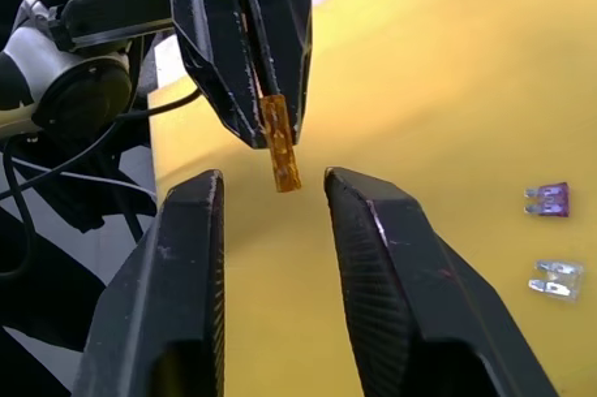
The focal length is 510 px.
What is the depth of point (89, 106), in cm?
31.8
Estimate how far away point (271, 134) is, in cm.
10.1
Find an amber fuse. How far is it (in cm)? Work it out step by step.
Pixel: (278, 142)
Edges: (271, 95), (289, 191)
Size in pixels = sqrt((289 - 271)^2 + (191 - 95)^2) = 98 px
Actual size: about 2.0 cm
Depth = focal length * actual size / size in pixels = 510 * 2.0 / 98 = 10.4 cm
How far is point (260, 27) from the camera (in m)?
0.121
